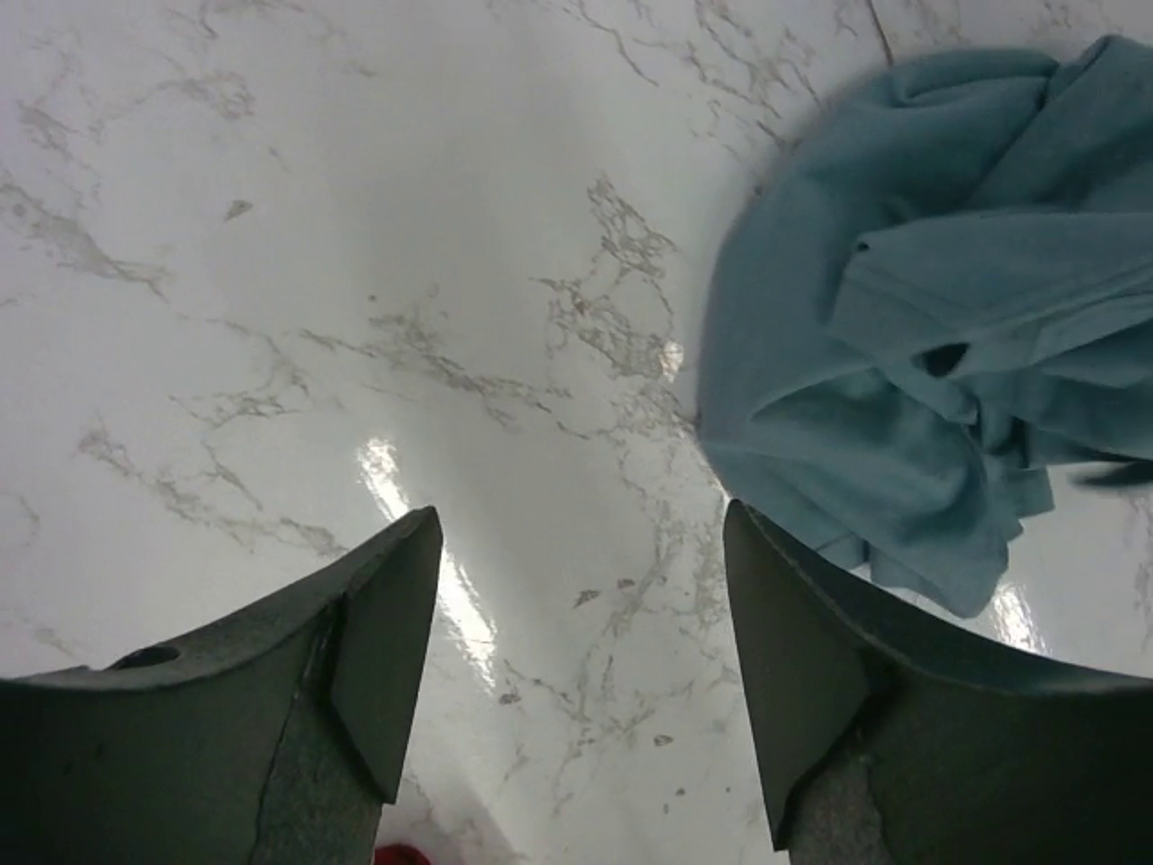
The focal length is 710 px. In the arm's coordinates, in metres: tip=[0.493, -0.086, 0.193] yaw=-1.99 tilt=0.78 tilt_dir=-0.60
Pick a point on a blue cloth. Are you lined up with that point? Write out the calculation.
Blue cloth: pixel (930, 323)
Spot straight below the gripper: (516, 431)
Error right in the picture ~ 0.153 m
Error up in the picture ~ 0.045 m
Picture right, in the arm's axes = (cos(yaw), sin(yaw)) = (cos(-1.99), sin(-1.99)) = (-0.407, -0.913)
Picture up, in the arm's axes = (-sin(yaw), cos(yaw)) = (0.913, -0.407)
Move = error right * picture right + error up * picture up = 0.153 * (-0.407, -0.913) + 0.045 * (0.913, -0.407) = (-0.021, -0.158) m
Target = tip + move = (0.493, -0.086) + (-0.021, -0.158) = (0.472, -0.244) m
Length of the move = sqrt((-0.021)**2 + (-0.158)**2) = 0.159 m
Lined up (within 0.02 m)? 0.159 >= 0.02, so no
